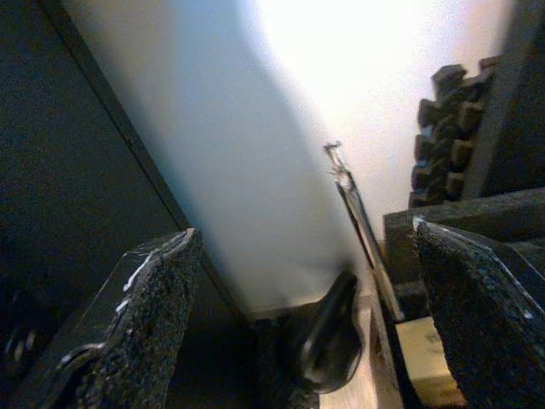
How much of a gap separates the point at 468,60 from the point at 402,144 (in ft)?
0.465

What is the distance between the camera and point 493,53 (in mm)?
442

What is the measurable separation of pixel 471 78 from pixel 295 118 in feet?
0.776

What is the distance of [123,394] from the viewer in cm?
6.4

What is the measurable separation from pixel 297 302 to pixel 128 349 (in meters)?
0.842

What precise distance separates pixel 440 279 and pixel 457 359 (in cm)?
1.9

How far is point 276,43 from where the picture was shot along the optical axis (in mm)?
443

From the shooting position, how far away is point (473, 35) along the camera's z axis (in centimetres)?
42.8

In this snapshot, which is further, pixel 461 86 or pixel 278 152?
pixel 278 152

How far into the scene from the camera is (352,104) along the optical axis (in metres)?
0.496

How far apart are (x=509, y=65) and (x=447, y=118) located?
0.389 ft

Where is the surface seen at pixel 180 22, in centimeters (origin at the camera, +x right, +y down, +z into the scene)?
(-11.9, -22.8, 43.6)

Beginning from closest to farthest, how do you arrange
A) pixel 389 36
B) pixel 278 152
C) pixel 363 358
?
pixel 389 36 < pixel 278 152 < pixel 363 358

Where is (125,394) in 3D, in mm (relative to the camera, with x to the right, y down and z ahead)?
(-28, 36, 64)

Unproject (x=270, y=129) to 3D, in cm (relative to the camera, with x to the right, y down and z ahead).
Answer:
(-0.6, -11.1, 52.8)

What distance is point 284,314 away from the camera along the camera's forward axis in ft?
2.838

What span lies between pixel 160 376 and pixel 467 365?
0.070 m

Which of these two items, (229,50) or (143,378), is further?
(229,50)

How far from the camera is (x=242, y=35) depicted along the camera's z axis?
437 mm

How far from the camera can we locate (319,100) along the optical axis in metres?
0.493

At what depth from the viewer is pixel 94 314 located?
0.209 feet

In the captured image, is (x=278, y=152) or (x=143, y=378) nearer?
(x=143, y=378)

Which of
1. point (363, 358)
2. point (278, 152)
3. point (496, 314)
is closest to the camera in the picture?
point (496, 314)
